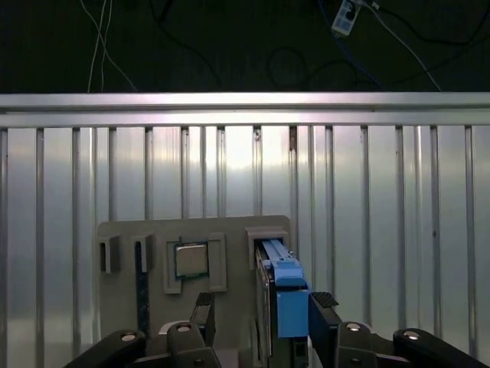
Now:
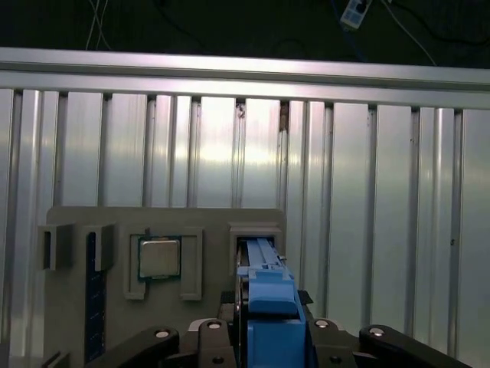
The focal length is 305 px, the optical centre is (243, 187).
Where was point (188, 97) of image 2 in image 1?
[214, 127]
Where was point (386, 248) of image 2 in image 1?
[380, 241]
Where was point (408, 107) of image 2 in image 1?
[393, 126]
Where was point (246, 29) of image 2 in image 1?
[244, 40]
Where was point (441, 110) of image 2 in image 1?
[419, 127]
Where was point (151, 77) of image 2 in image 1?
[183, 111]
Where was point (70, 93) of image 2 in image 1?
[118, 128]
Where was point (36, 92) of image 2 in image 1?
[90, 128]
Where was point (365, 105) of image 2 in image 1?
[358, 126]
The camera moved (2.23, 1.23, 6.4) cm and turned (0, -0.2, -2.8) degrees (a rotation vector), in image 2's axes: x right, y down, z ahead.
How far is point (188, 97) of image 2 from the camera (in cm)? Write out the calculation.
In image 1: (214, 127)
Lens distortion: small
With the camera's turn undone = (214, 127) rotated by (0, 0.2, 2.8) degrees = (218, 126)
Parallax in x = 218 − 188 = 30 px
Pixels from centre = 218 − 243 = -25 px
Depth = (focal length × move right − pixels from centre × move ahead) ÷ parallax = (305 × 2.23 − (-25) × 6.4) ÷ 30 = (680.15 − (-160)) ÷ 30 = 840.15 ÷ 30 = 28.0 cm
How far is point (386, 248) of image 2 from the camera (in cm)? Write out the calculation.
In image 1: (380, 241)
Lens distortion: small
With the camera's turn undone = (380, 241) rotated by (0, 0.2, 2.8) degrees = (378, 248)
Parallax in x = 378 − 386 = -8 px, too small to triangulate
Depth ≈ 27.4 cm
